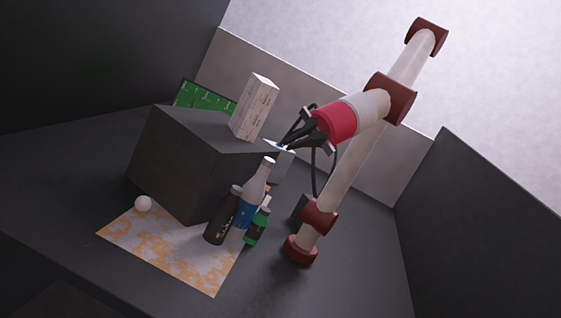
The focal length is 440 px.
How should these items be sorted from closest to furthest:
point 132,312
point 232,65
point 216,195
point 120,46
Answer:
point 132,312 < point 216,195 < point 120,46 < point 232,65

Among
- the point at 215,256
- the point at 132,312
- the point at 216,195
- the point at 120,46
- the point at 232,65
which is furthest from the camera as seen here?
the point at 232,65

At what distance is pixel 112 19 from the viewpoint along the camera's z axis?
1247mm

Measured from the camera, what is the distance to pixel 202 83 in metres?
2.156

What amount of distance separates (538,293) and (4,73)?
1.161 m

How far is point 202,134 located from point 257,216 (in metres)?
0.252

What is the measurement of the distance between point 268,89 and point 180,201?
0.367 metres

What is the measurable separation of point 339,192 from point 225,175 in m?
0.302

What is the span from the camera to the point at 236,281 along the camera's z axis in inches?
38.24

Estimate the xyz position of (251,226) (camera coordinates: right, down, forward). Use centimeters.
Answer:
(-7.6, 17.4, 113.7)

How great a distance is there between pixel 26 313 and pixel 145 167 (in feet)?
3.073

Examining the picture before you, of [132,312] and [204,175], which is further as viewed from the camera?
[204,175]

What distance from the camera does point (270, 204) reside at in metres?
1.456

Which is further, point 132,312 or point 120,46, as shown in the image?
point 120,46

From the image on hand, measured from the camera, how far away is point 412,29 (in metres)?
1.066

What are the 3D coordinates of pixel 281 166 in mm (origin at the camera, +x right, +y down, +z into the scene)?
(4, 28, 1624)

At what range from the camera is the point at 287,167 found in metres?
1.639

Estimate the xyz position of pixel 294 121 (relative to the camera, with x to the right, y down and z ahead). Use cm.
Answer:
(6.6, -18.1, 211.5)

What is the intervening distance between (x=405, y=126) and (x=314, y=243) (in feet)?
3.406

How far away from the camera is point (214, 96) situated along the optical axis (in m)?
1.698

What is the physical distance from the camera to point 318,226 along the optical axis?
1155mm

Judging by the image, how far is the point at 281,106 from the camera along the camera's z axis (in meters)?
2.110
